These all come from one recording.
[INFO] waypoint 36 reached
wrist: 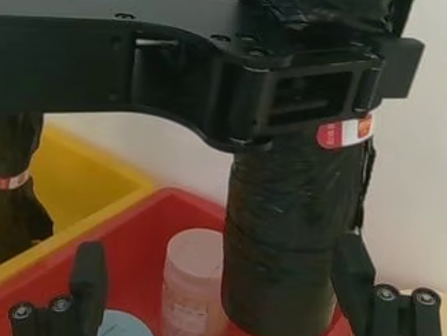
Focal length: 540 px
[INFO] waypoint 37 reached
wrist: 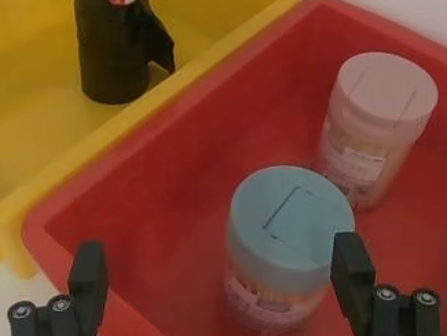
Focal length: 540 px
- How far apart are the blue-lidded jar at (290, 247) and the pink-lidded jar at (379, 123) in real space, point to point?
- Around 0.089 metres.
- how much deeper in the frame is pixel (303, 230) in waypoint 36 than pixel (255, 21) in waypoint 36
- Around 0.036 metres.
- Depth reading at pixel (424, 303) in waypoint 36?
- Around 0.150 metres.
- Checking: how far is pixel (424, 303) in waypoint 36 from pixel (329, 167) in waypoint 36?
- Around 0.048 metres.
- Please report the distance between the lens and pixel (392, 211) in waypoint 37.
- Around 0.323 metres.
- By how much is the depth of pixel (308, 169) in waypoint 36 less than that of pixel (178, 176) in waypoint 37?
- 0.129 metres.
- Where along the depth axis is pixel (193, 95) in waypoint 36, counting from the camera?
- Around 0.137 metres.
